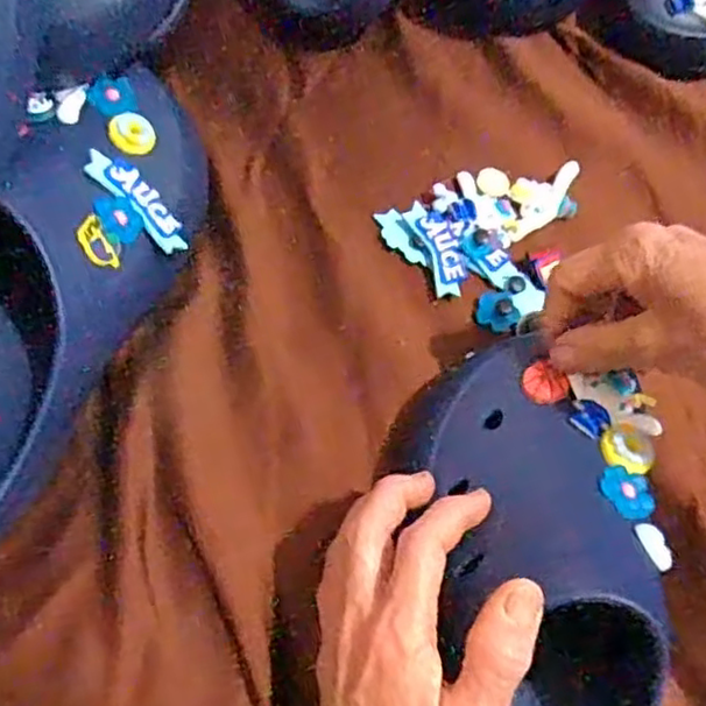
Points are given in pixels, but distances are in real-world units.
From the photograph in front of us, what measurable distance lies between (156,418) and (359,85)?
26.3cm

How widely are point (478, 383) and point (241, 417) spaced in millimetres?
126

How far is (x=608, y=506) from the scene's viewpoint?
321 mm

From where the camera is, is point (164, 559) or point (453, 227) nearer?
point (164, 559)

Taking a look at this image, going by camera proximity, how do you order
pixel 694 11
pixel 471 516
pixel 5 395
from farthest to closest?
pixel 694 11 > pixel 5 395 > pixel 471 516

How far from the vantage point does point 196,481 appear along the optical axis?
1.249 ft

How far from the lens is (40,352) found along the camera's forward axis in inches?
15.40

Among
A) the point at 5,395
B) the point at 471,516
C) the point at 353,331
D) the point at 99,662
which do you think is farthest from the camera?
the point at 353,331

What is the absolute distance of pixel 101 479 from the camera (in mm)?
380

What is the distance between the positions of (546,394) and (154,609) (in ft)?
0.693

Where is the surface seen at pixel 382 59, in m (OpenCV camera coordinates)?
(0.020, -0.199, 0.509)

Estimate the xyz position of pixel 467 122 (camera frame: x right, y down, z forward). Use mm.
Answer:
(76, -153, 500)

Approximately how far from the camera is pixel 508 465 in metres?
0.345

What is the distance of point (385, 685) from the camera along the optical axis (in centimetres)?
27.6

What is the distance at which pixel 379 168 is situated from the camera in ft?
1.572

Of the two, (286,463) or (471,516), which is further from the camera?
(286,463)

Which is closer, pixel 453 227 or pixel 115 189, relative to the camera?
pixel 115 189

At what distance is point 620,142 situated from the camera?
1.638 feet

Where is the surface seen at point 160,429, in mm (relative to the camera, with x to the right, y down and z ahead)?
(-100, 40, 389)

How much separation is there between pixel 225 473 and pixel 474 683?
170 mm

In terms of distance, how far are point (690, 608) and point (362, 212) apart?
0.931 ft

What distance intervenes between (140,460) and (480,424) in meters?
0.172

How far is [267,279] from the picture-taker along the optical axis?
43.8 cm
